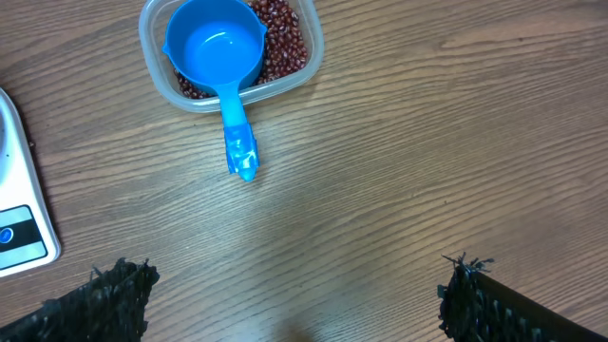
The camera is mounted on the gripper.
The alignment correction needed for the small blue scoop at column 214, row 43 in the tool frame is 9.3 centimeters left and 5.8 centimeters up.
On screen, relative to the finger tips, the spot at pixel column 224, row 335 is lower.
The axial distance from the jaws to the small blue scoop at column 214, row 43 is 27.4 centimeters.
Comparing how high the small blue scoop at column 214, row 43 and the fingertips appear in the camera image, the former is higher.
